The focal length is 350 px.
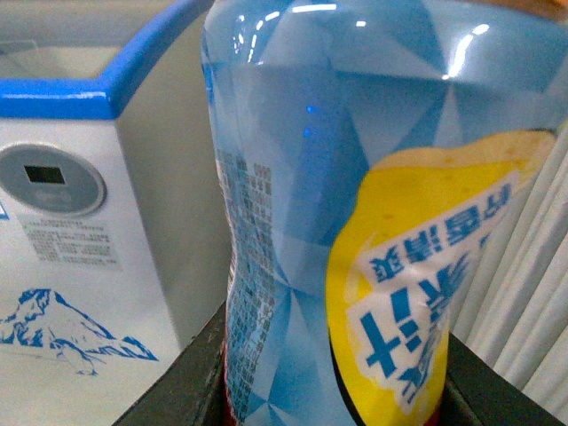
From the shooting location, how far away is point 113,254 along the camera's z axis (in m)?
0.356

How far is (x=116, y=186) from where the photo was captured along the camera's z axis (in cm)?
30.9

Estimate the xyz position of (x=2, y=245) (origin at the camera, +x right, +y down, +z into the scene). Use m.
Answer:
(-0.298, 0.030, 0.370)

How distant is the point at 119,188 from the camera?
0.311m

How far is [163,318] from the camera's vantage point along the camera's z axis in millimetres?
404

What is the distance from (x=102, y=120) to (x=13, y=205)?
0.489ft

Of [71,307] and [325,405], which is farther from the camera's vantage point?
[71,307]

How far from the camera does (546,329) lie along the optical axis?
0.391 m

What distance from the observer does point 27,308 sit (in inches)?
16.36

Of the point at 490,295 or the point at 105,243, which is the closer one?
the point at 105,243

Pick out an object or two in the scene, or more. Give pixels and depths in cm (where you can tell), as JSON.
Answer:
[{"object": "fridge", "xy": [62, 204], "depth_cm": 32.6}, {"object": "drink bottle", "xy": [293, 195]}]

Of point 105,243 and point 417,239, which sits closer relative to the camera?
point 417,239

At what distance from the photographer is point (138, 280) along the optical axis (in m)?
0.374

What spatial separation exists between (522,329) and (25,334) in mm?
617

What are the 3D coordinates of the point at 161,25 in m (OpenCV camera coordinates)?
(-0.117, -0.183, 0.334)

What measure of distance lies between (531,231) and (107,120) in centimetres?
47.2

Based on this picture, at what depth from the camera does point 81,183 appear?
30.9 cm

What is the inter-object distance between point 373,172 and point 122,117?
27.7 cm
